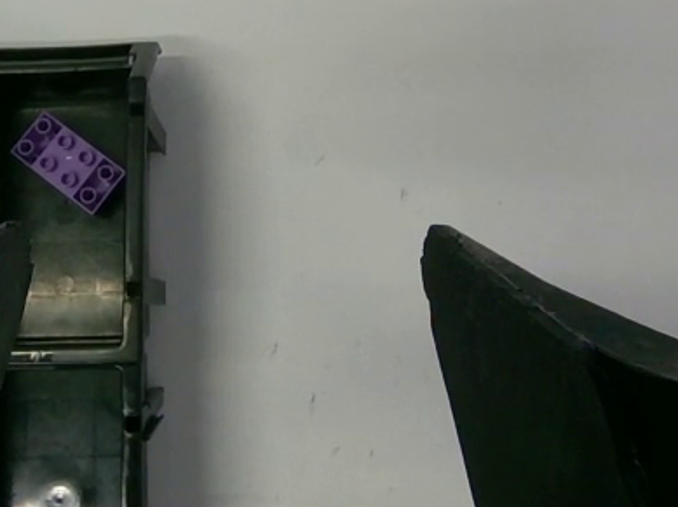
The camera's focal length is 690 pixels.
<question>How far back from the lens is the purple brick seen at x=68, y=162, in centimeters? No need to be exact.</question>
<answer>About 40 cm.</answer>
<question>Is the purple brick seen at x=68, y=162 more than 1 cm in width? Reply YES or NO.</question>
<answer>YES</answer>
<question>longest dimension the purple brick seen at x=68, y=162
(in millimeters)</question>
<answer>close to 63 mm</answer>
